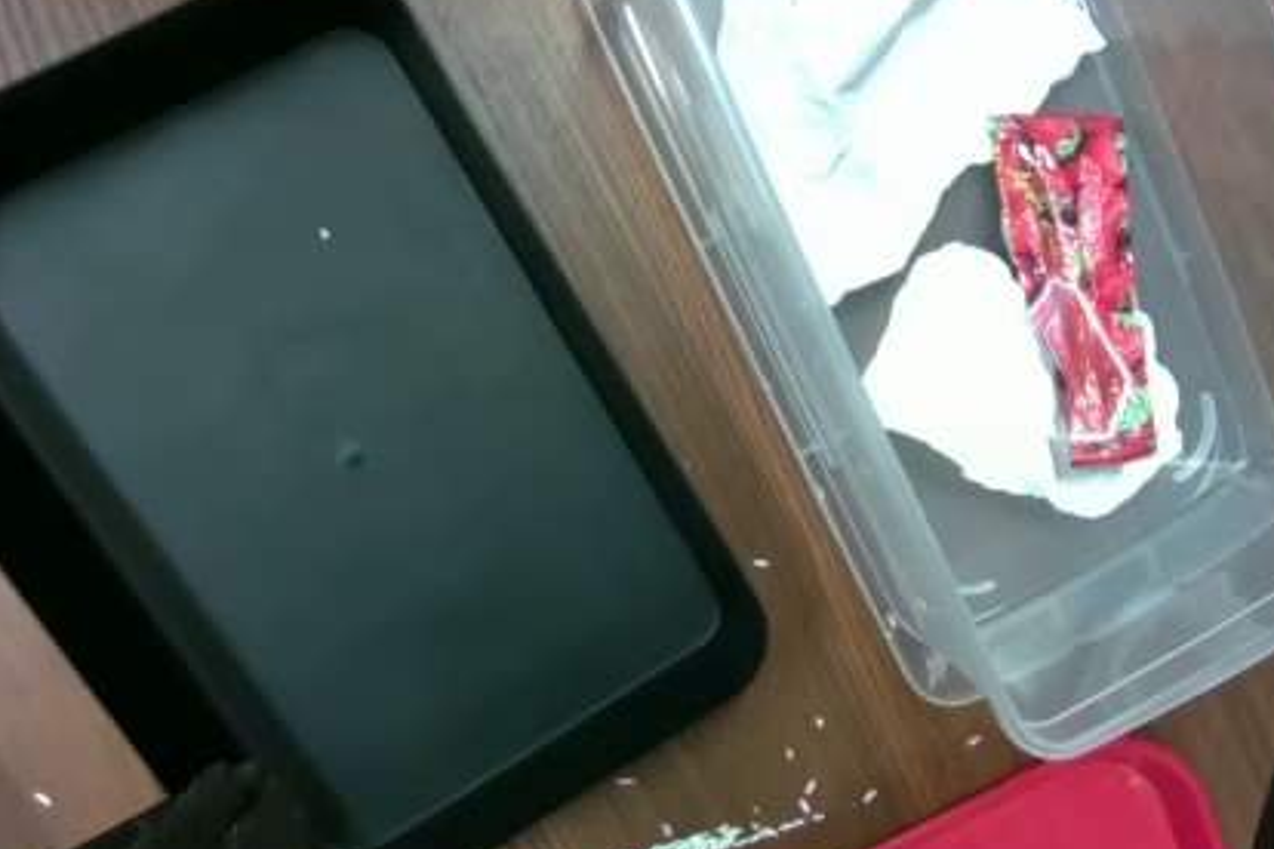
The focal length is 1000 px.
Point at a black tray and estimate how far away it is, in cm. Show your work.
Location: (186, 293)
Opposite edges: (52, 71), (521, 826)
Apparent size = sqrt((521 - 52)^2 + (826 - 71)^2) = 889 px
Physical size: about 28.3 cm
Distance from the camera = focal length * physical size / apparent size = 1000 * 28.3 / 889 = 31.8 cm
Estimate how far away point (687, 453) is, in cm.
37.1
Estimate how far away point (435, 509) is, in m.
0.351
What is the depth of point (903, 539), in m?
0.322
